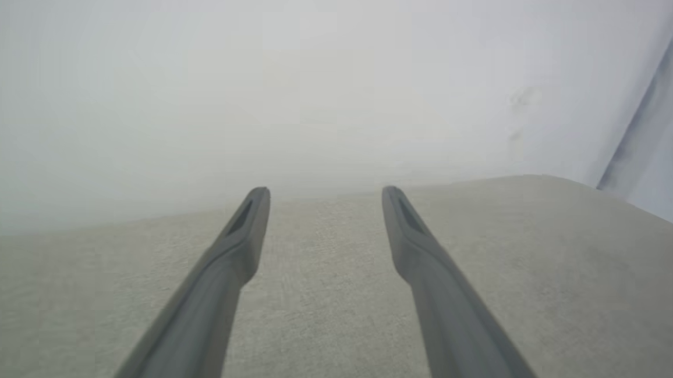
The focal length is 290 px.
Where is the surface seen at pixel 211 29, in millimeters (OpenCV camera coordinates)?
(-184, -234, 400)

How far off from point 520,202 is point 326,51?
38.5cm

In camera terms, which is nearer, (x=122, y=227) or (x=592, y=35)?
(x=122, y=227)

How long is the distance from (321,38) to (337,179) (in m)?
0.264

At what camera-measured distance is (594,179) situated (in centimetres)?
91.3

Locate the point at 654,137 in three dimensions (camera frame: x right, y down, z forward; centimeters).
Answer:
(93.6, -14.9, 78.1)

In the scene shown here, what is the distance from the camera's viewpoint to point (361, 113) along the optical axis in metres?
0.535

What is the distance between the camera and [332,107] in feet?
1.678

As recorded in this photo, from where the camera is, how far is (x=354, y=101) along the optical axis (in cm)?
52.0

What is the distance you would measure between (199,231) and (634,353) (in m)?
0.398

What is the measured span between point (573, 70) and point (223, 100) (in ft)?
2.605

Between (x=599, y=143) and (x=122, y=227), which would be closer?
(x=122, y=227)

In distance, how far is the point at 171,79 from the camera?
41.3cm

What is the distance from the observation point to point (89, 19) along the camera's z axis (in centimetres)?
35.0

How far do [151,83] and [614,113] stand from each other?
3.736 ft

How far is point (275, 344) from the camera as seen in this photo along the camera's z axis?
0.197 meters

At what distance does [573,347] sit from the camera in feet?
0.681

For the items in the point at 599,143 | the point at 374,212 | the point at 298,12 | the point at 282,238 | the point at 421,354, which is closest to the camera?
the point at 421,354

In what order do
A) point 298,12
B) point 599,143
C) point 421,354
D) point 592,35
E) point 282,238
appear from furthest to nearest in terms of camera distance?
point 599,143 → point 592,35 → point 298,12 → point 282,238 → point 421,354

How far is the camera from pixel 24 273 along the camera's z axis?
0.238 meters

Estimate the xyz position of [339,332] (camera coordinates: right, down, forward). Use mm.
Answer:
(2, 103, 208)

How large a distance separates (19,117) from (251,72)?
332 mm

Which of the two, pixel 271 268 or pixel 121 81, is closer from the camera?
pixel 271 268
